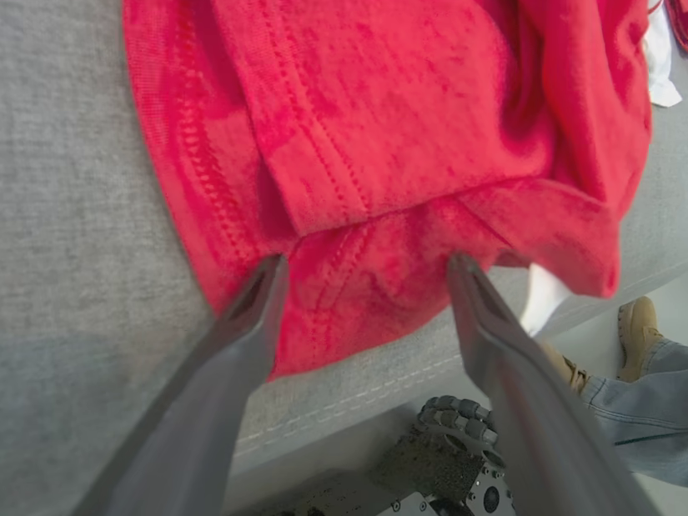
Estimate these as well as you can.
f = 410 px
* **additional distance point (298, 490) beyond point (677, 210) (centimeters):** 10.1
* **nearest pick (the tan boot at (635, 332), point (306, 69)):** point (306, 69)
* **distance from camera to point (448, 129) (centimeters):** 10.4
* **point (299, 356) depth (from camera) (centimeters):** 11.6
